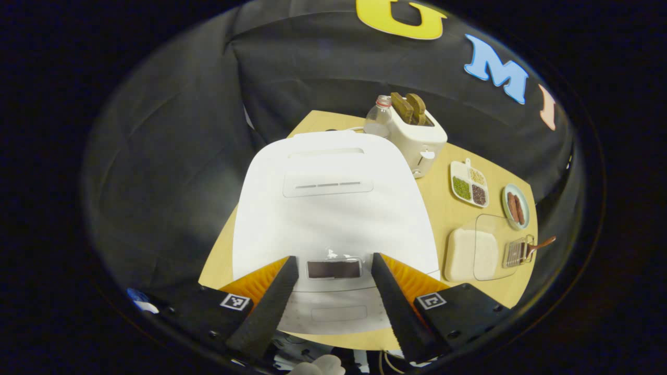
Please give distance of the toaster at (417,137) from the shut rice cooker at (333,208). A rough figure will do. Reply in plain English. Roughly 0.28 m in a straight line.
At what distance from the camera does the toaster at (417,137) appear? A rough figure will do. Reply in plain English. 0.33 m or so.
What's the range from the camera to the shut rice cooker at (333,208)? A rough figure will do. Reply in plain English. It's 0.20 m away.
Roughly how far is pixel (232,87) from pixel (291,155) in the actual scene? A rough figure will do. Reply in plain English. The distance is about 0.67 m.
